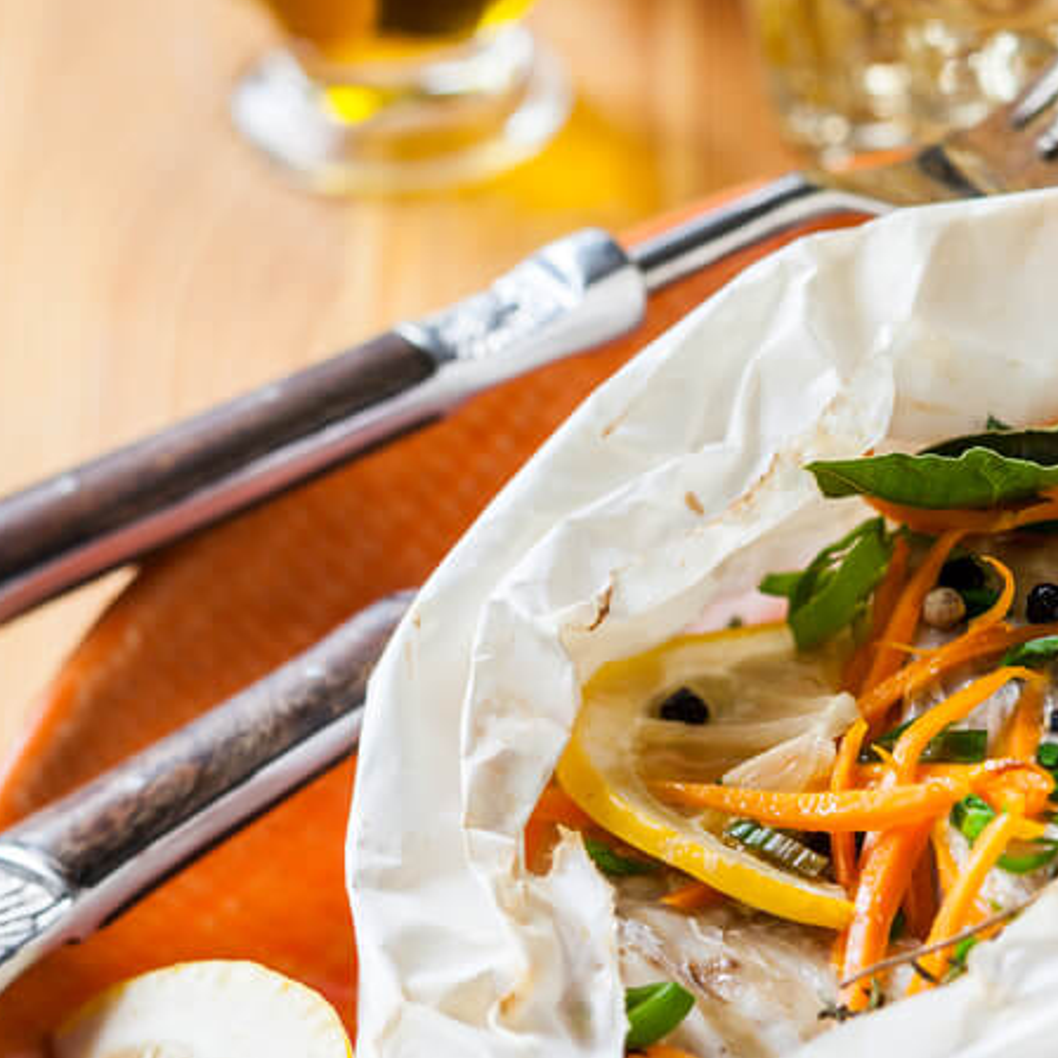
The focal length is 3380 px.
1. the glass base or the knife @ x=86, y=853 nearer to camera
The knife
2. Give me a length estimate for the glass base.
6.7 centimeters
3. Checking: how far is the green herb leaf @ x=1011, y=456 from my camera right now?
47.1 centimeters
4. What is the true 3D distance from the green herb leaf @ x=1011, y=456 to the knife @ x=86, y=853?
14.1 centimeters
